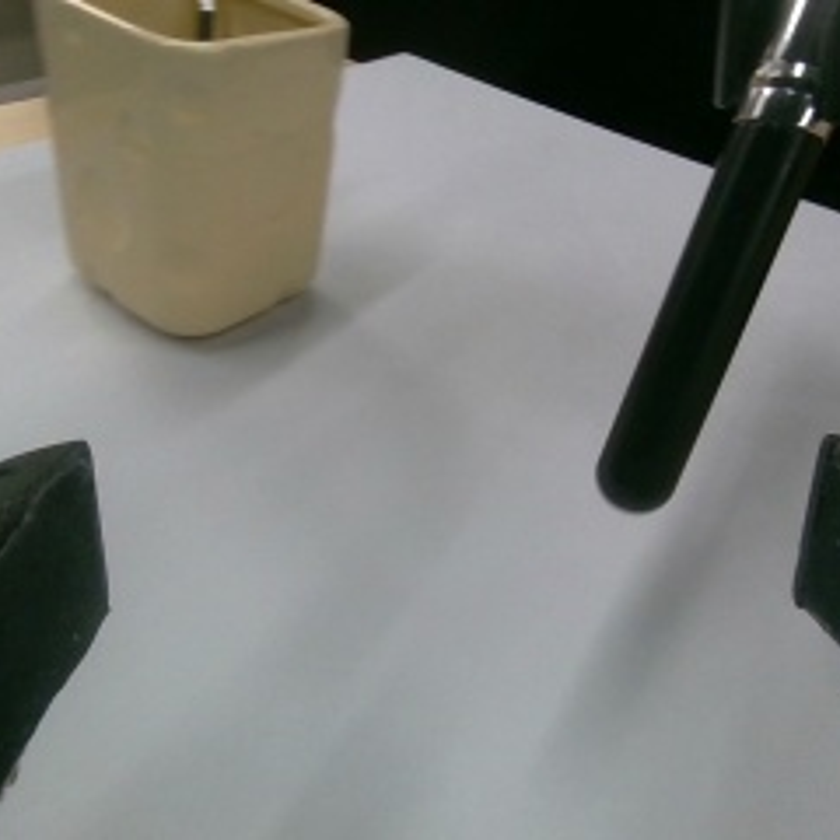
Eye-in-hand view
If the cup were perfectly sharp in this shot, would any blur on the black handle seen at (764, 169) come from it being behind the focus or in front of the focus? In front of the focus
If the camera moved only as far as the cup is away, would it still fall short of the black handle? No
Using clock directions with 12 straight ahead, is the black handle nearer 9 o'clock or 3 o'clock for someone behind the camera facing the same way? 3 o'clock
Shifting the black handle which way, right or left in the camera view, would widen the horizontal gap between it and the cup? Right
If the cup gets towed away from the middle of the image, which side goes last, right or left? Right
